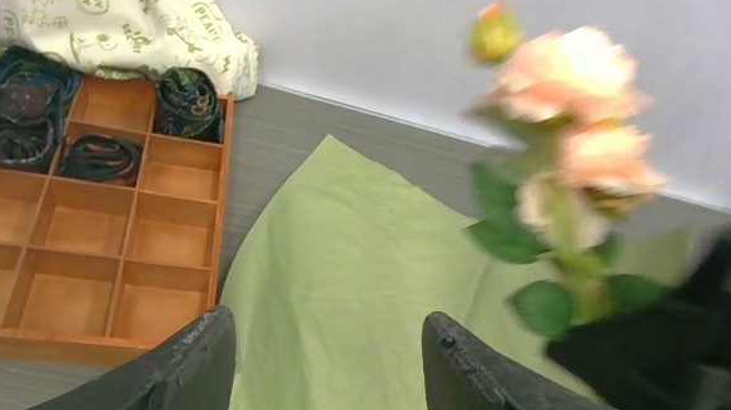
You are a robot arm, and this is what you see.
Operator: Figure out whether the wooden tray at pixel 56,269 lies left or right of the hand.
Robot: left
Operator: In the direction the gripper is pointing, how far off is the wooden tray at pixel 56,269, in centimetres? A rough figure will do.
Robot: 24 centimetres
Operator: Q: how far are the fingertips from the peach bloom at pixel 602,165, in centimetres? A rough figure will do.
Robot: 18 centimetres
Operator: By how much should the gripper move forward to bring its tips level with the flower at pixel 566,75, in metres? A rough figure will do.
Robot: 0.14 metres
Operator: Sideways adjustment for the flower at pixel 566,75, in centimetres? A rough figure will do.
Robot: 11 centimetres right
